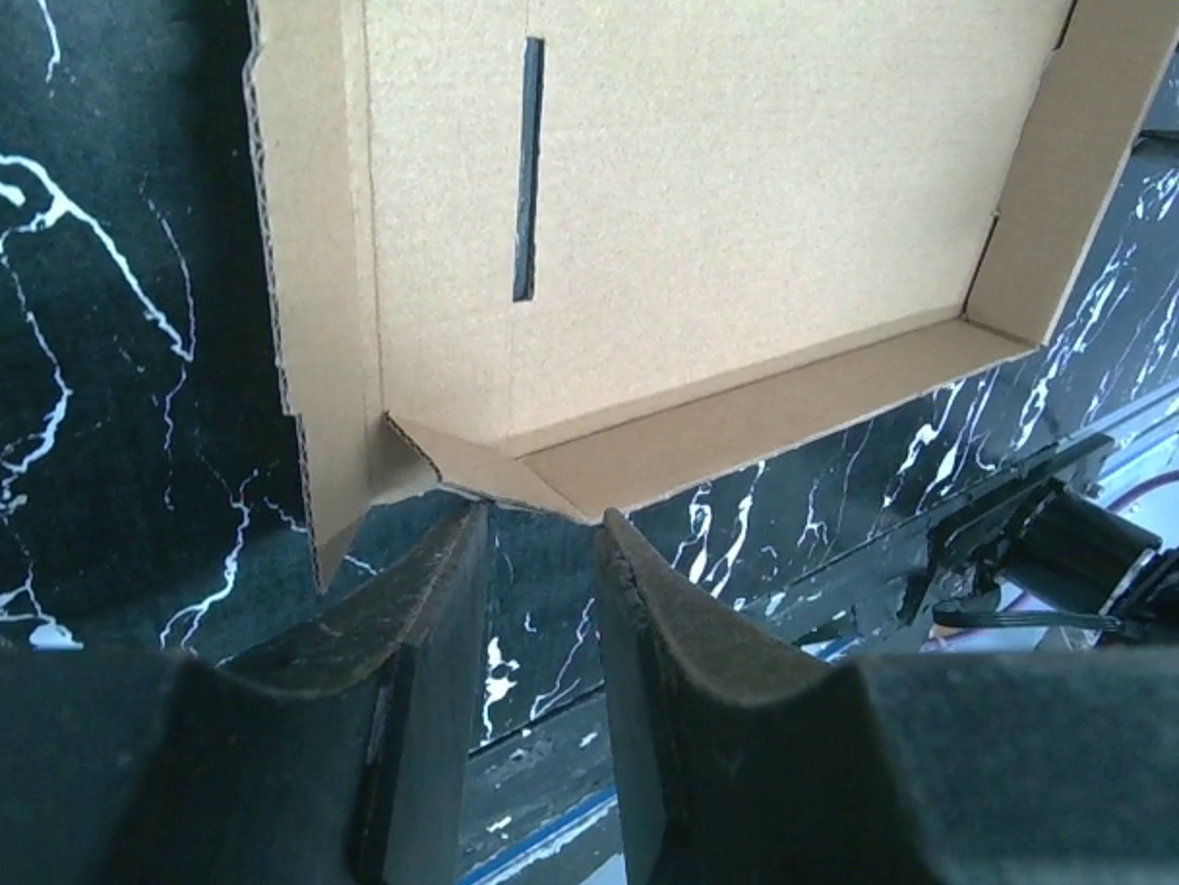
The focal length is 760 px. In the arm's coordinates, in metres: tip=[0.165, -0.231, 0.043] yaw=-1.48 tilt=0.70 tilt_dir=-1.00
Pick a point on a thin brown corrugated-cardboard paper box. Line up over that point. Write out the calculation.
Thin brown corrugated-cardboard paper box: pixel (827, 173)
Spot straight below the gripper: (518, 505)
Offset right in the image ≈ 0.111 m
Offset up in the image ≈ 0.045 m
Image right, in the arm's axes = (cos(yaw), sin(yaw)) = (cos(-1.48), sin(-1.48)) = (0.091, -0.996)
Image up, in the arm's axes = (-sin(yaw), cos(yaw)) = (0.996, 0.091)
Move = offset right * image right + offset up * image up = 0.111 * (0.091, -0.996) + 0.045 * (0.996, 0.091) = (0.055, -0.106) m
Goal = tip + move = (0.165, -0.231) + (0.055, -0.106) = (0.220, -0.337) m
Length of the move = sqrt(0.055^2 + (-0.106)^2) = 0.119 m
Lined up already (within 0.02 m)? 0.119 >= 0.02, so no
